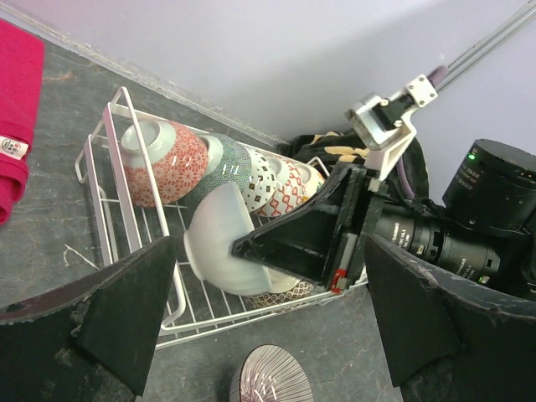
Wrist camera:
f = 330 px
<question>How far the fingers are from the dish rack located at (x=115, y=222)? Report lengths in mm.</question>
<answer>322 millimetres.</answer>
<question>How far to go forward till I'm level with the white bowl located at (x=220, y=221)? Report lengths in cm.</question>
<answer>9.2 centimetres.</answer>
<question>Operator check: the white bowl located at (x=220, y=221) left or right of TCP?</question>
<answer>Left.</answer>
